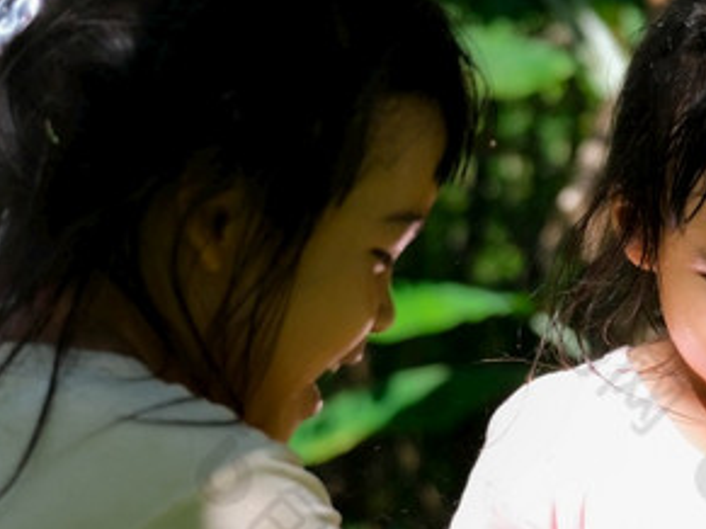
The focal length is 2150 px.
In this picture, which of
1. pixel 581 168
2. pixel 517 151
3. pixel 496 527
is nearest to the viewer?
pixel 496 527

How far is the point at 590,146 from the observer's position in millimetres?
5486

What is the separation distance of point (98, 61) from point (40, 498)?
33 centimetres

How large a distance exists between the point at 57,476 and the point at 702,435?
2.56 feet

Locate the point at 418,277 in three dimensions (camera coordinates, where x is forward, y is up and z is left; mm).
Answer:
(6865, -43, -208)

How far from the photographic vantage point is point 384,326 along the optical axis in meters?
1.70

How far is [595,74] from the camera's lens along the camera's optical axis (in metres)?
5.42

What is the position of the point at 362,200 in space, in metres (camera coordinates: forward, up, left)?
(1.64, 0.05, -0.01)

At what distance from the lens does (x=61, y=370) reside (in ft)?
5.12

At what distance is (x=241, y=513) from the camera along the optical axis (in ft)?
4.91

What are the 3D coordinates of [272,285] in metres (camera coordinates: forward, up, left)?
(1.61, -0.02, 0.06)

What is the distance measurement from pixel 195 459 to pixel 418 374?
3.61 metres

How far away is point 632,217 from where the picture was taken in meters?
2.09

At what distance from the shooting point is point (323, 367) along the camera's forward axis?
1709mm

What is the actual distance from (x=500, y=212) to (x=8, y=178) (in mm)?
5685

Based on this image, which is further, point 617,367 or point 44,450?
point 617,367

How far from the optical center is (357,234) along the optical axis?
1637 mm

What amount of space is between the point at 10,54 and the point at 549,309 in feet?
2.84

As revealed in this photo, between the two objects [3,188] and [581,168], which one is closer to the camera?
[3,188]

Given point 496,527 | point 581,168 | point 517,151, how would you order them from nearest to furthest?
point 496,527
point 581,168
point 517,151

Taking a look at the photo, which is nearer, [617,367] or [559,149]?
[617,367]

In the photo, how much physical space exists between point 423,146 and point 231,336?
0.21 metres

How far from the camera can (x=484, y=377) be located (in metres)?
5.08
